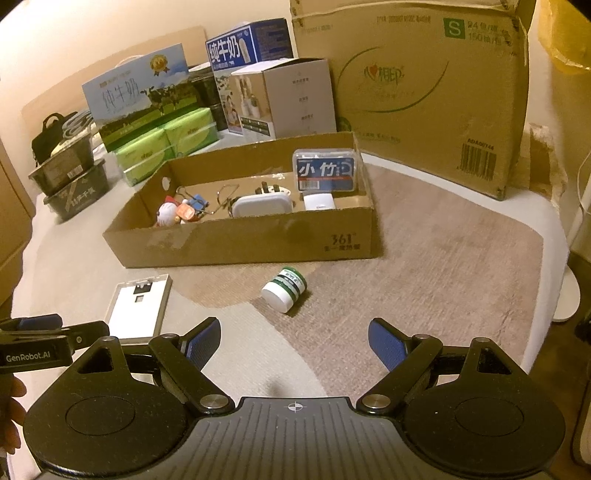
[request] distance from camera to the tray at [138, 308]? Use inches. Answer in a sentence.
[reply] The picture puts the tray at [138, 308] at a depth of 11.0 in.
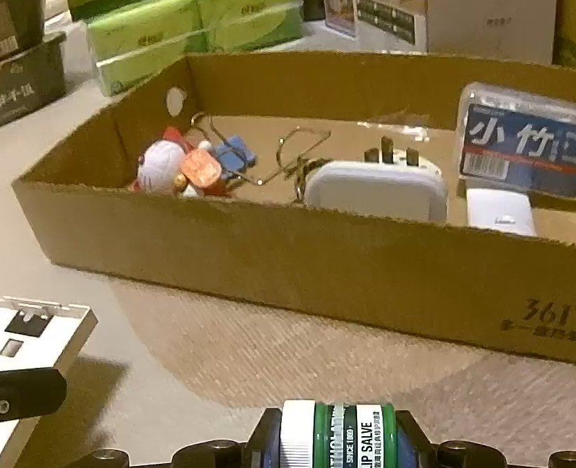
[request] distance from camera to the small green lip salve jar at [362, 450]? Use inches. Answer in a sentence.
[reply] The picture puts the small green lip salve jar at [362, 450] at a depth of 4.3 in.
